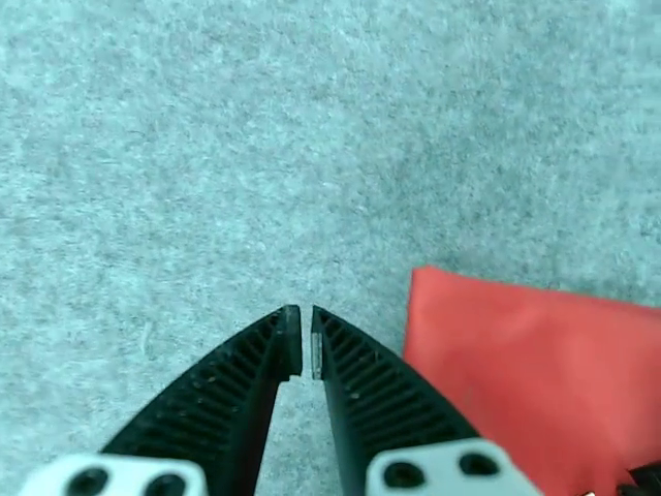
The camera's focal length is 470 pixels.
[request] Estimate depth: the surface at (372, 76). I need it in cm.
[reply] Somewhere near 21.4 cm.
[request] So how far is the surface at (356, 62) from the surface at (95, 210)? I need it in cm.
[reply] About 13.3 cm apart.
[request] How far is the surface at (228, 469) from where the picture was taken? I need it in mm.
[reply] The camera is 77 mm from the surface at (228, 469).
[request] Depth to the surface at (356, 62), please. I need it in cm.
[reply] Looks like 21.3 cm.
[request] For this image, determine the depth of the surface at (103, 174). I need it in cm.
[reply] About 20.6 cm from the camera.
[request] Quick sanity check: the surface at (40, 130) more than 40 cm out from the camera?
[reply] no
